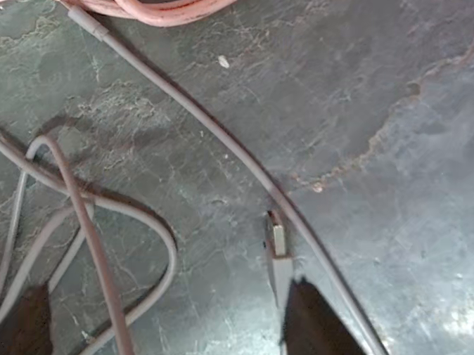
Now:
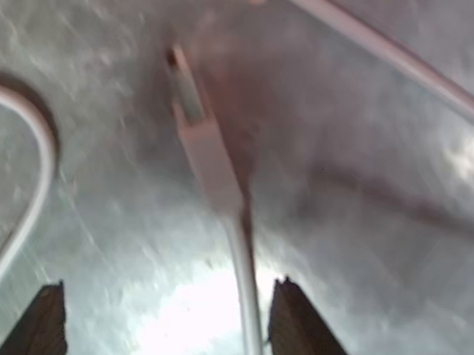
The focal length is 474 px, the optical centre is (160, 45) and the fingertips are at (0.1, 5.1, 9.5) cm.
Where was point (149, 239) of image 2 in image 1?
[230, 314]
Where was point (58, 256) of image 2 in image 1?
[170, 313]
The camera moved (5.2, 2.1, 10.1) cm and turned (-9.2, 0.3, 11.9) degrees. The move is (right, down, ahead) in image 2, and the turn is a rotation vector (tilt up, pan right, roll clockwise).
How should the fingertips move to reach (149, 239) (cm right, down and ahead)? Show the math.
Same point in image 1: (230, 314)
Lens distortion: small
Corrected for the turn = (230, 314) rotated by (9.2, -0.3, -11.9) degrees = (265, 203)
Shift in x = 265 − 149 = 116 px
Pixels from centre = 265 − 160 = 105 px
Depth = (focal length × move right − pixels from centre × move ahead) ÷ shift = (474 × 5.2 − 105 × 10.1) ÷ 116 = (2464.8 − 1060.5) ÷ 116 = 1404.3 ÷ 116 = 12.1 cm
Right of the camera ≈ -0.3 cm
Down from the camera ≈ 4.6 cm
From the fingertips = (right, down, depth) − fingertips = (-0.3, 4.6, 12.1) − (0.1, 5.1, 9.5) = (-0.4, -0.5, 2.6) cm
Between the fingers? no
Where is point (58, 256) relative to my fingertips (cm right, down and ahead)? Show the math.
Same point in image 1: (170, 313)
Lens distortion: small
Corrected for the turn = (170, 313) rotated by (9.2, -0.3, -11.9) degrees = (210, 214)
Shift in x = 210 − 58 = 152 px
Pixels from centre = 210 − 160 = 50 px
Depth = (focal length × move right − pixels from centre × move ahead) ÷ shift = (474 × 5.2 − 50 × 10.1) ÷ 152 = (2464.8 − 505) ÷ 152 = 1959.8 ÷ 152 = 12.9 cm
Right of the camera ≈ -2.8 cm
Down from the camera ≈ 5.4 cm
From the fingertips = (right, down, depth) − fingertips = (-2.8, 5.4, 12.9) − (0.1, 5.1, 9.5) = (-2.9, 0.3, 3.4) cm
Between the fingers? no
